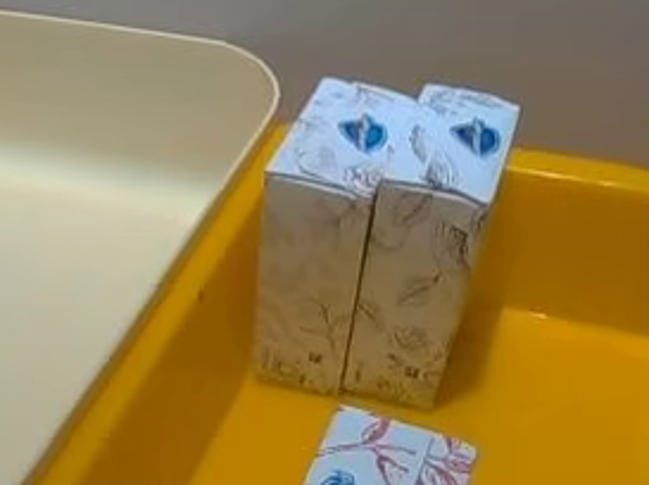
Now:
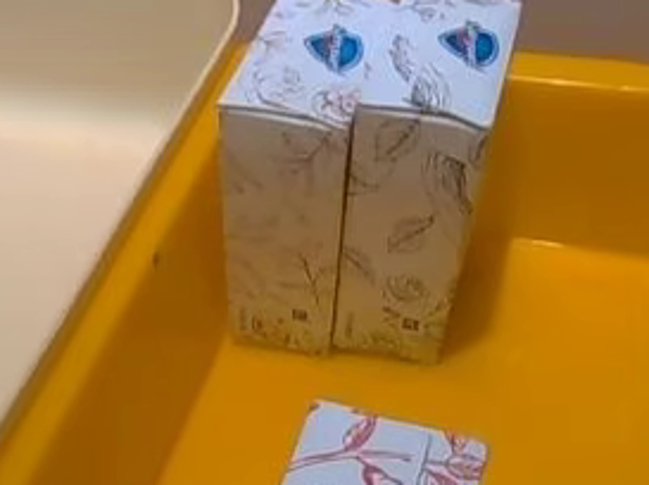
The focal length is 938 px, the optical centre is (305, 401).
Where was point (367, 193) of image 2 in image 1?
[383, 253]
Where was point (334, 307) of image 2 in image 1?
[346, 353]
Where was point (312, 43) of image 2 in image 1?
[345, 127]
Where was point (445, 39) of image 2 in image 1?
[455, 131]
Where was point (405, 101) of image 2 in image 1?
[420, 178]
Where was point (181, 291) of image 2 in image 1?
[216, 328]
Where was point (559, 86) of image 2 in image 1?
[549, 179]
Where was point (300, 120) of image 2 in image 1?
[333, 188]
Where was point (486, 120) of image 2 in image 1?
[486, 198]
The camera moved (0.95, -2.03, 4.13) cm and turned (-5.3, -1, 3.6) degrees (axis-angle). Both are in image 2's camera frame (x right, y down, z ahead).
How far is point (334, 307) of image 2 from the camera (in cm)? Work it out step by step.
Match in image 1: (346, 353)
Lens distortion: small
Corrected for the turn = (346, 353) rotated by (5.3, 1, -3.6) degrees = (357, 262)
Disparity in y = 262 - 307 = -45 px
Pixels from centre = 262 - 401 = -139 px
Depth = (focal length * move down - pixels from centre * move ahead) / disparity = (938 * (-2.03) - (-139) * 4.13) / (-45) = (-1904.14 - (-574.07)) / (-45) = -1330.07 / (-45) = 29.6 cm
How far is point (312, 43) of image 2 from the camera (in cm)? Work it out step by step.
Match in image 1: (345, 127)
Lens distortion: small
Corrected for the turn = (345, 127) rotated by (5.3, 1, -3.6) degrees = (342, 27)
Disparity in x = 342 - 312 = 30 px
Pixels from centre = 342 - 305 = 37 px
Depth = (focal length * move right - pixels from centre * move ahead) / disparity = (938 * 0.95 - 37 * 4.13) / 30 = (891.1 - 152.81) / 30 = 738.29 / 30 = 24.6 cm
